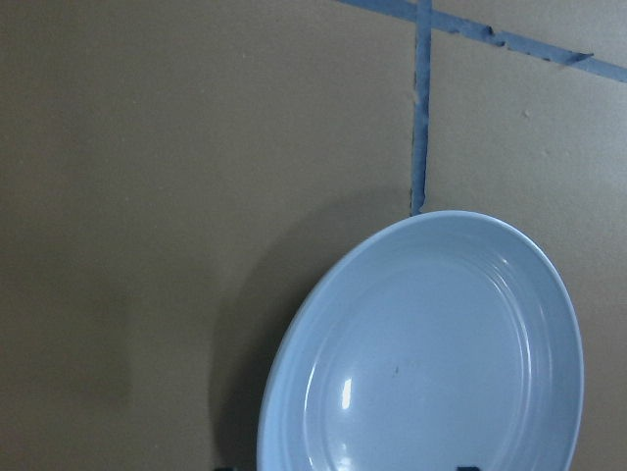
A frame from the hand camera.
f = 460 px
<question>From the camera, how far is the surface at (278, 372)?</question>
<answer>18.4 cm</answer>
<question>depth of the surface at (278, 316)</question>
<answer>20.9 cm</answer>
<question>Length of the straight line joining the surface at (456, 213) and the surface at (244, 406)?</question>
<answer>13.3 cm</answer>
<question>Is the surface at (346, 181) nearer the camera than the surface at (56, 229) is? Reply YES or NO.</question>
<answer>NO</answer>
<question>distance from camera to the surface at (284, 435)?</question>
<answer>19.6 cm</answer>
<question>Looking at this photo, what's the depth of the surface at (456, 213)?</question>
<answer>21.9 cm</answer>
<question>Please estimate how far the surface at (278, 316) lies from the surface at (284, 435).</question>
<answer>5.1 cm</answer>
